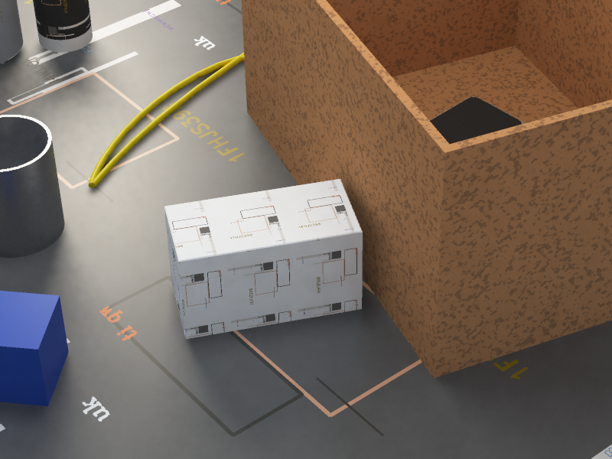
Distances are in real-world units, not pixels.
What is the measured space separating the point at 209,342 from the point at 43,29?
48.2 centimetres

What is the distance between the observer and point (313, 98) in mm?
1285

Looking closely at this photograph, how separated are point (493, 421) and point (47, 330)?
347 millimetres

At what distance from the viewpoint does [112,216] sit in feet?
4.457

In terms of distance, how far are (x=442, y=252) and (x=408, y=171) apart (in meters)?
0.065

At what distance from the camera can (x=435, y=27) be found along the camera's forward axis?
1503 millimetres

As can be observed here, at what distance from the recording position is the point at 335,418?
1.163m

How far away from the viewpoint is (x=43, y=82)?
152.7 cm

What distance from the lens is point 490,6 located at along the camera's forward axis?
1515mm

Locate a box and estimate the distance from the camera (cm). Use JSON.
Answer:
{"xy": [265, 258], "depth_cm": 119.8}

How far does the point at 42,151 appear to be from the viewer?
1.329 meters

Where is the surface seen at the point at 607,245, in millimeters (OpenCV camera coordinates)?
(235, 12, 1184)

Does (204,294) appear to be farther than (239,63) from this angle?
No

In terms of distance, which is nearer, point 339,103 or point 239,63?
point 339,103

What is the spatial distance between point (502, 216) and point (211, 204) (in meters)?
0.250

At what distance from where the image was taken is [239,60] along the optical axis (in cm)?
154.3

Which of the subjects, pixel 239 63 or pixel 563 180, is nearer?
pixel 563 180

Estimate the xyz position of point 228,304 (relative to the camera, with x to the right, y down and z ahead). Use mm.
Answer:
(-62, 60, 1220)
